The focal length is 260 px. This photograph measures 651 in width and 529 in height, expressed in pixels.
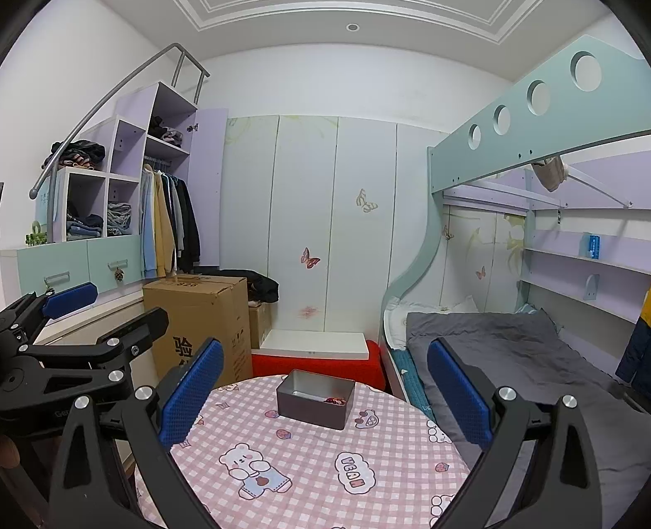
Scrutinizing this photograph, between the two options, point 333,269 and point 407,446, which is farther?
point 333,269

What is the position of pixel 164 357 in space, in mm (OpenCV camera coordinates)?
(-785, 455, 1017)

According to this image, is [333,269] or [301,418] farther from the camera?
[333,269]

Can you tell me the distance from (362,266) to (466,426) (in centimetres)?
159.4

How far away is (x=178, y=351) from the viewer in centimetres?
100.4

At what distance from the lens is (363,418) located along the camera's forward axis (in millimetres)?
465

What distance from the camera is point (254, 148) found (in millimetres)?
1559

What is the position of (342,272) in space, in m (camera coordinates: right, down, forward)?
(0.110, 0.051, 1.659)

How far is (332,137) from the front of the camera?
5.054 feet

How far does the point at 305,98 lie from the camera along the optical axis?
4.952 feet

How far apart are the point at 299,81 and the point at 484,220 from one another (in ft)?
5.394

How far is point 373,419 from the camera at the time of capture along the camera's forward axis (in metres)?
0.464

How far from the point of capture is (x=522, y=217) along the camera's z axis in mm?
1536

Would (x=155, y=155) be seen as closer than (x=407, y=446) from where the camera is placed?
No

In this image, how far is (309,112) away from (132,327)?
1.771m

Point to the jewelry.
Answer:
[335,399]

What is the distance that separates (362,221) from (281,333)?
2.958 feet

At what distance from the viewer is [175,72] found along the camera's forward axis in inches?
41.63
